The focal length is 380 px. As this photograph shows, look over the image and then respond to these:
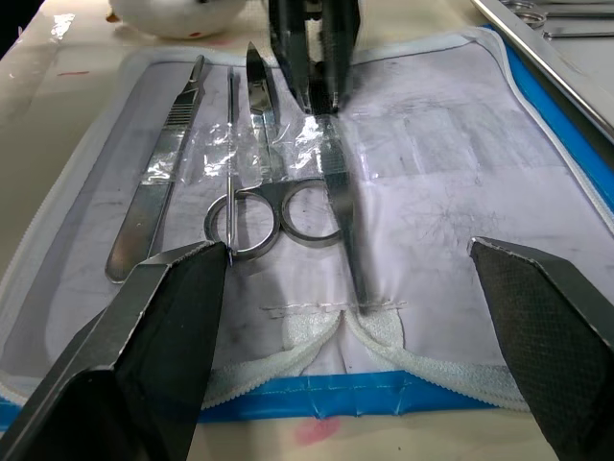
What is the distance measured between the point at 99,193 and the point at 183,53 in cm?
10.0

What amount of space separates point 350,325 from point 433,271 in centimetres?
2.6

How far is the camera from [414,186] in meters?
0.113

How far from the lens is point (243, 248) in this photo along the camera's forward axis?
0.104m

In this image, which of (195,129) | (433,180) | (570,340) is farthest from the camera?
(195,129)

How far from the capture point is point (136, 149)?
133 mm

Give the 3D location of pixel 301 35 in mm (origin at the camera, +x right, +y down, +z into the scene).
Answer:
(-2, -78, 151)

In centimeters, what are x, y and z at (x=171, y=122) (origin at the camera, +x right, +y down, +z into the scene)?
(-5.2, -4.0, 14.3)

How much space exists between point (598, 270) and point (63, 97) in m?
0.221

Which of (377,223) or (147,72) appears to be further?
(147,72)

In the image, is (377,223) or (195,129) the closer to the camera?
(377,223)

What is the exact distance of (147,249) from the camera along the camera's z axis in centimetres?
10.3

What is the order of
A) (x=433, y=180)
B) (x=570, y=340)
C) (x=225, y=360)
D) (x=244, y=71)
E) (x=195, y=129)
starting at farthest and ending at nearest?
(x=244, y=71), (x=195, y=129), (x=433, y=180), (x=225, y=360), (x=570, y=340)

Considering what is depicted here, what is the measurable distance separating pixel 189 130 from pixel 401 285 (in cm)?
9.5

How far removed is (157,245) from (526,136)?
4.86 inches

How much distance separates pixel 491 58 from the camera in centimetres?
16.1

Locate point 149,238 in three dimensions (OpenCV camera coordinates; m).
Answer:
(-0.044, 0.003, 0.105)

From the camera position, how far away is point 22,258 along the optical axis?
104 millimetres

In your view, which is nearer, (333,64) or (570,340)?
(570,340)

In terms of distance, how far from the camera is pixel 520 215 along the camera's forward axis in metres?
0.106

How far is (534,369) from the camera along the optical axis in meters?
0.075

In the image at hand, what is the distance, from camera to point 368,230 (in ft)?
0.336

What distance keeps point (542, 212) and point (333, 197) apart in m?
0.060
